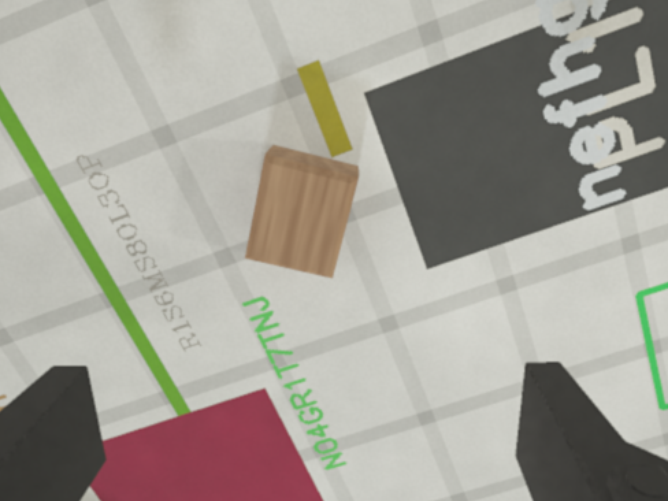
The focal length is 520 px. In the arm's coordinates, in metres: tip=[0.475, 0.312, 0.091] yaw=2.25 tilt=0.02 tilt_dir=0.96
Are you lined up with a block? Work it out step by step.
Block: pixel (301, 211)
Spot straight below the gripper: (325, 293)
Gap right in the picture: about -0.004 m
Gap up in the picture: about 0.027 m
Picture right, in the arm's axes = (cos(yaw), sin(yaw)) = (cos(2.25), sin(2.25)) = (-0.628, 0.778)
Picture up, in the arm's axes = (-sin(yaw), cos(yaw)) = (-0.778, -0.628)
Move = gap right * picture right + gap up * picture up = -0.004 * (-0.628, 0.778) + 0.027 * (-0.778, -0.628) = (-0.018, -0.020) m
Target = tip + move = (0.475, 0.312) + (-0.018, -0.020) = (0.457, 0.292) m
Length of the move = sqrt((-0.018)^2 + (-0.020)^2) = 0.027 m
Lined up (within 0.02 m)? 0.027 >= 0.02, so no
